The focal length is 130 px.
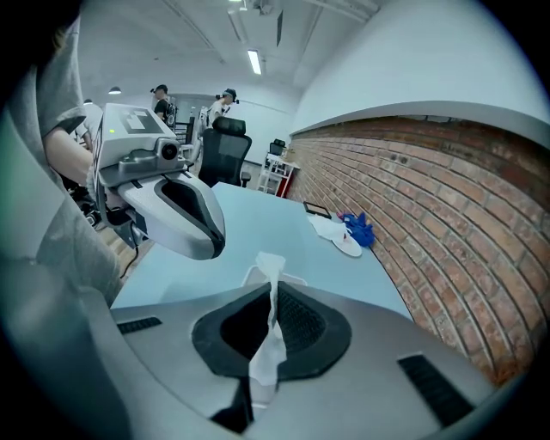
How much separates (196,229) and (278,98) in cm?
486.3

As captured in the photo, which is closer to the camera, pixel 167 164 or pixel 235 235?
pixel 167 164

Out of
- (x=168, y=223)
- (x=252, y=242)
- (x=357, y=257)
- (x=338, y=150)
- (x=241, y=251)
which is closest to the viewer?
(x=168, y=223)

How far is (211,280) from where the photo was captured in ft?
0.773

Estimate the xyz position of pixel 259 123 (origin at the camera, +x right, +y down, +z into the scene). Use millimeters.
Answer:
(-552, -3041, 3557)

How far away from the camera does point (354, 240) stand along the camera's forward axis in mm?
541

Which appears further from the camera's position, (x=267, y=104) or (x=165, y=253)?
(x=267, y=104)

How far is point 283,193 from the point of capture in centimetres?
255.0

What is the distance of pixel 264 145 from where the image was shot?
3.873 m

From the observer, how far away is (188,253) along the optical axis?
0.276ft

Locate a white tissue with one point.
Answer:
(271, 320)

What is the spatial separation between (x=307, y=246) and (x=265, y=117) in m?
4.505

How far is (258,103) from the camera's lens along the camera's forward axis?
3.256 metres

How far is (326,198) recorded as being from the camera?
1102mm

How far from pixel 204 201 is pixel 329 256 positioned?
1.386 ft

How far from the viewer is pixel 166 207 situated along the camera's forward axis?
8.4 centimetres

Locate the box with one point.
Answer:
(250, 278)

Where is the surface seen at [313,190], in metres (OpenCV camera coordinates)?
(0.417, -0.323, 1.418)

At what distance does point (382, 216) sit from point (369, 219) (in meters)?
0.086
